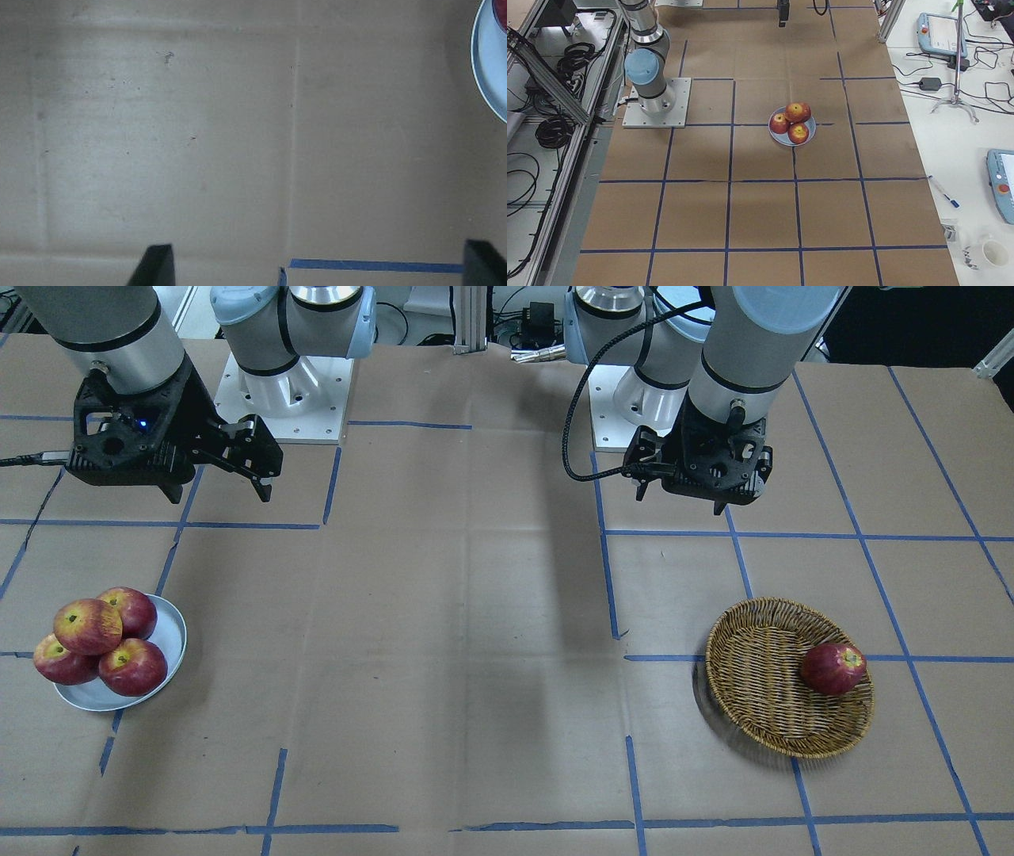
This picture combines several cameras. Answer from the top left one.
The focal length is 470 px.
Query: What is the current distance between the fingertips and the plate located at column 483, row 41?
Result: 13.4 in
